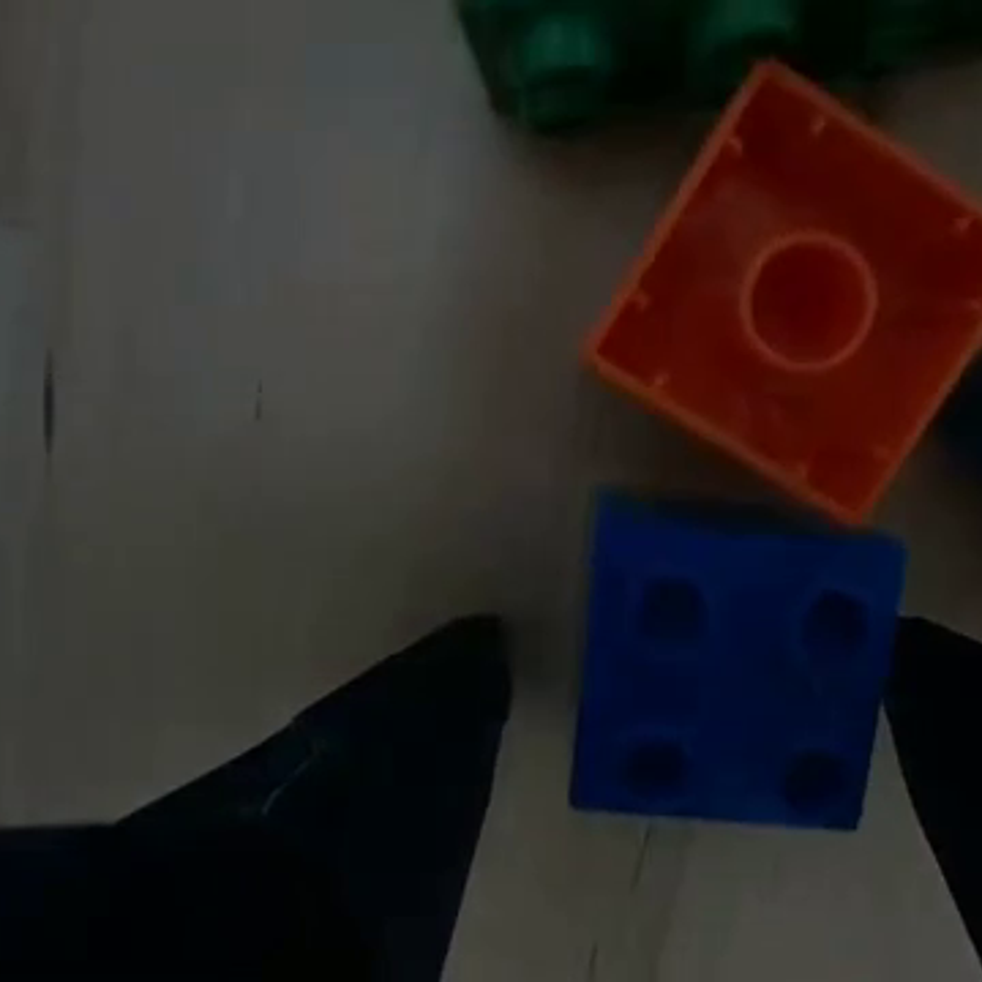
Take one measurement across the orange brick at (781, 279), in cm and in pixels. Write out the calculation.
Real size: about 3.2 cm
Edge pixels: (668, 205), (949, 388)
Size in pixels = sqrt((949 - 668)^2 + (388 - 205)^2) = 335 px
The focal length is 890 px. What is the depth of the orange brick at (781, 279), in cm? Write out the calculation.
Depth = focal length * real size / size in pixels = 890 * 3.2 / 335 = 8.5 cm
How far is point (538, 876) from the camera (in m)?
0.114
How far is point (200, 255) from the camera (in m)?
0.102
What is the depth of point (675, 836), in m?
0.114
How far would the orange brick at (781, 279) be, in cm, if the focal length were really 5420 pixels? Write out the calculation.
Depth = focal length * real size / size in pixels = 5420 * 3.2 / 335 = 51.8 cm
